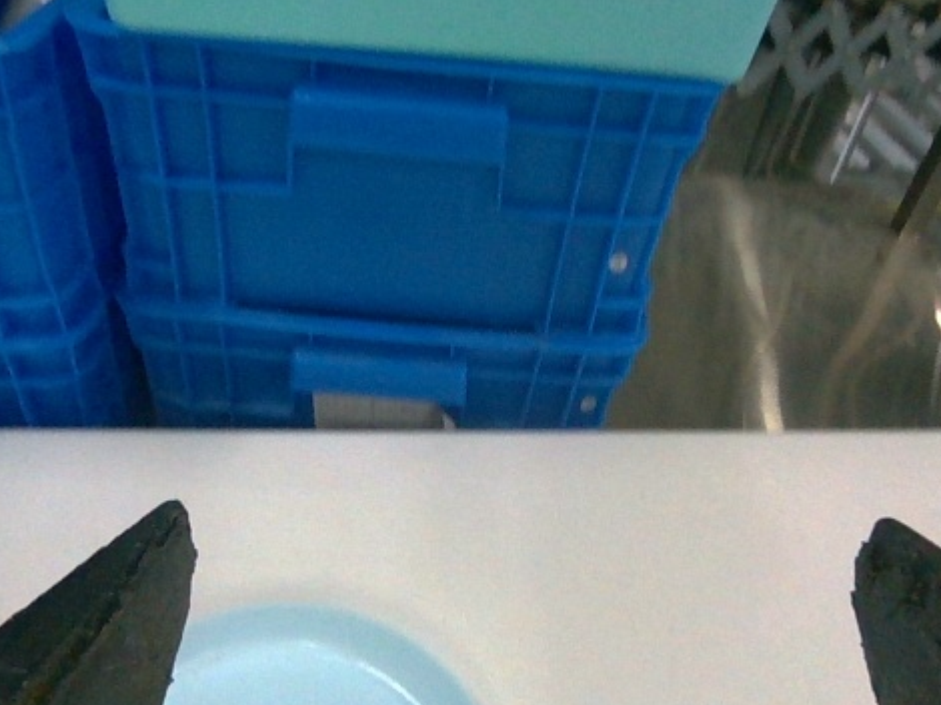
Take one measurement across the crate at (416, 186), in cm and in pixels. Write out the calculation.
True size ≈ 29.0 cm
Opposite edges: (110, 135), (659, 228)
Size in pixels = sqrt((659 - 110)^2 + (228 - 135)^2) = 557 px
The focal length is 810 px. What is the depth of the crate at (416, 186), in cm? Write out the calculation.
Depth = focal length * true size / size in pixels = 810 * 29.0 / 557 = 42.2 cm
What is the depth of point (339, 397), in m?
0.505
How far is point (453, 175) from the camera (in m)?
0.416
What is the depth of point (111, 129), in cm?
39.5
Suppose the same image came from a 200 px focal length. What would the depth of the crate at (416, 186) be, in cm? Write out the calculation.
Depth = focal length * true size / size in pixels = 200 * 29.0 / 557 = 10.4 cm
